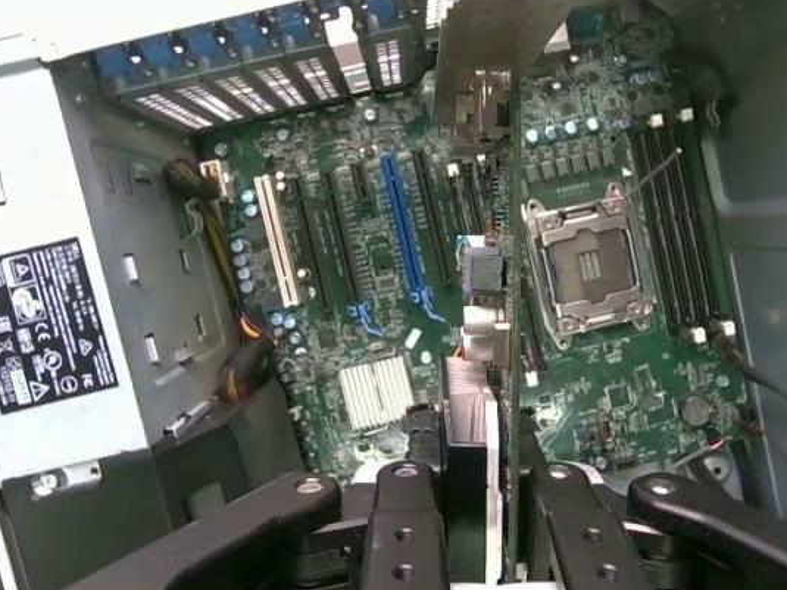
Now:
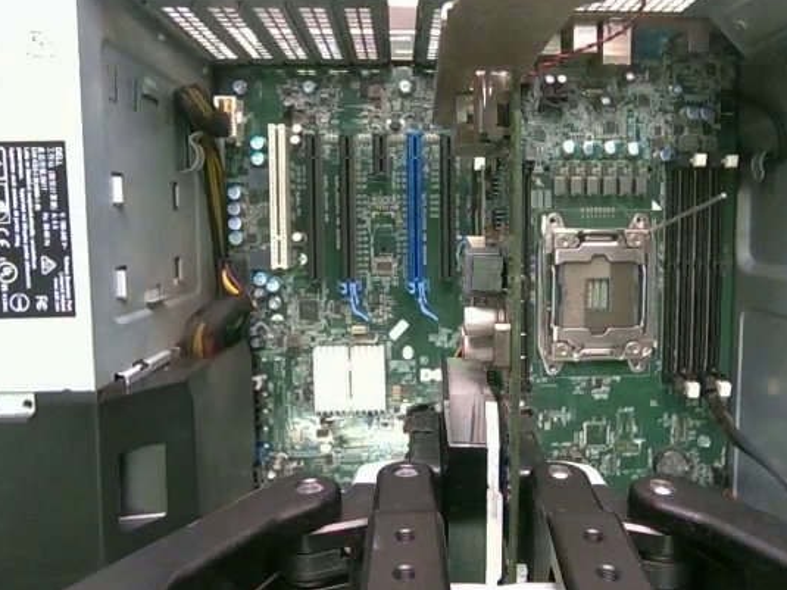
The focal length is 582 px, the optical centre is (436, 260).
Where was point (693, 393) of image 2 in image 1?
[700, 339]
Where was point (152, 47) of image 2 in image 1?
[134, 135]
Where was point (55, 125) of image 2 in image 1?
[66, 225]
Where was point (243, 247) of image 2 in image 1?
[255, 294]
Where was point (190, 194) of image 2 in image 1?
[197, 257]
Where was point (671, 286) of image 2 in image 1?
[658, 242]
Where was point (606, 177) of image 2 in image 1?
[574, 155]
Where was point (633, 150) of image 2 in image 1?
[592, 125]
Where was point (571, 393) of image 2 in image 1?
[586, 363]
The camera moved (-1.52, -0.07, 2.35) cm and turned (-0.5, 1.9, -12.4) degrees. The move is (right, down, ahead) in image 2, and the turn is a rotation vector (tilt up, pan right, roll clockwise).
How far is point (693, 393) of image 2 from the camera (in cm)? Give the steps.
Same point in image 1: (700, 339)
Lens distortion: small
Corrected for the turn = (700, 339) rotated by (0.5, -1.9, 12.4) degrees = (655, 385)
Shift in x = 655 - 693 = -38 px
Pixels from centre = 655 - 436 = 219 px
Depth = (focal length × move right - pixels from centre × move ahead) / shift = (582 × (-1.52) - 219 × 2.35) / (-38) = (-884.64 - 514.65) / (-38) = -1399.29 / (-38) = 36.8 cm
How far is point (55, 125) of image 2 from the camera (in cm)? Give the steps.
Same point in image 1: (66, 225)
Lens distortion: small
Corrected for the turn = (66, 225) rotated by (0.5, -1.9, 12.4) degrees = (55, 137)
Shift in y = 137 - 125 = 12 px
Pixels from centre = 137 - 260 = -123 px
Depth = (focal length × move down - pixels from centre × move ahead) / shift = (582 × (-0.07) - (-123) × 2.35) / 12 = (-40.74 - (-289.05)) / 12 = 248.31 / 12 = 20.7 cm
